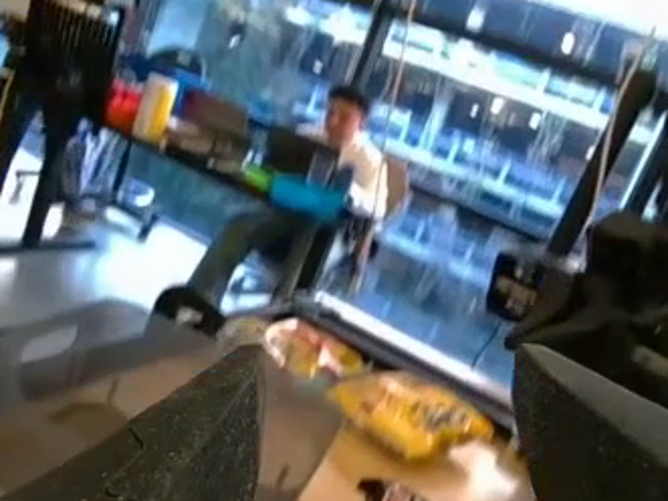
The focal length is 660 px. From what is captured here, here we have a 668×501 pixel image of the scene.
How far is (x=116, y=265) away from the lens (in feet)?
10.37

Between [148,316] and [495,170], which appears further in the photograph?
[495,170]

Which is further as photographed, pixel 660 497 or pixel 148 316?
pixel 148 316

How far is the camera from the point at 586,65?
9.701ft

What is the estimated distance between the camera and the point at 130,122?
2312mm

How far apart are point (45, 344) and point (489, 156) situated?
9.505 feet

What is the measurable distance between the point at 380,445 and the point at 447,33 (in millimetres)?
2838

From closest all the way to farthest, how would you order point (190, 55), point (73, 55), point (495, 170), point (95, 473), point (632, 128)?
1. point (95, 473)
2. point (632, 128)
3. point (73, 55)
4. point (495, 170)
5. point (190, 55)

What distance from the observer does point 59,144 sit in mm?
2825

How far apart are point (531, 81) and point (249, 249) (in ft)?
4.96

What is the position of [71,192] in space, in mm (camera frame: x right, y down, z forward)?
(-1433, -314, 3547)

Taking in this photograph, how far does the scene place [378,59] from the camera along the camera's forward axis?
3.23 metres

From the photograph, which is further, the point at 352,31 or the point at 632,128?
the point at 352,31

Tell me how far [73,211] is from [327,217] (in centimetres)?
206.2

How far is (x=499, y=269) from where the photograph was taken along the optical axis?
1.830ft

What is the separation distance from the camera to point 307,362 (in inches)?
24.87

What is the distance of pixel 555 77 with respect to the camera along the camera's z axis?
3004mm

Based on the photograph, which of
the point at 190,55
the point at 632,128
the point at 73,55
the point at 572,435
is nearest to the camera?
the point at 572,435

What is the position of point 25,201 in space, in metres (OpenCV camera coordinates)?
(-1.620, -0.259, 3.400)

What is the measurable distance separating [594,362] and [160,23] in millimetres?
3547

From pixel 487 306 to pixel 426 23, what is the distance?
111.45 inches

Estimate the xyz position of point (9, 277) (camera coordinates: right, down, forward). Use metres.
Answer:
(-1.308, 0.110, 2.605)

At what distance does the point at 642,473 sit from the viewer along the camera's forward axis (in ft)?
0.23
